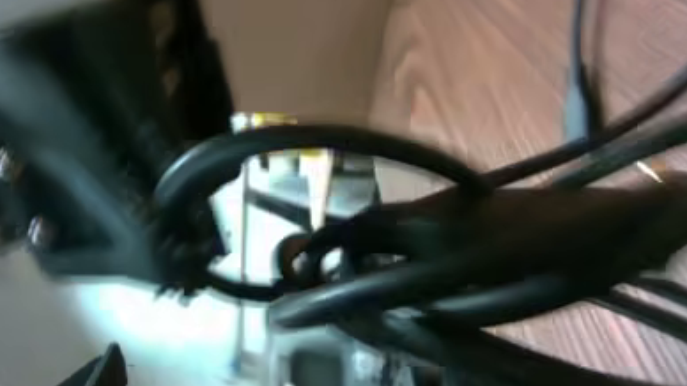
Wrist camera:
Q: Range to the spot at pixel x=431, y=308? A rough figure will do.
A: 8 cm
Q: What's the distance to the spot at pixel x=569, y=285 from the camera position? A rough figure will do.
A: 7 cm
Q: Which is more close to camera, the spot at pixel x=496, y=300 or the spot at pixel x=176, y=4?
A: the spot at pixel x=496, y=300
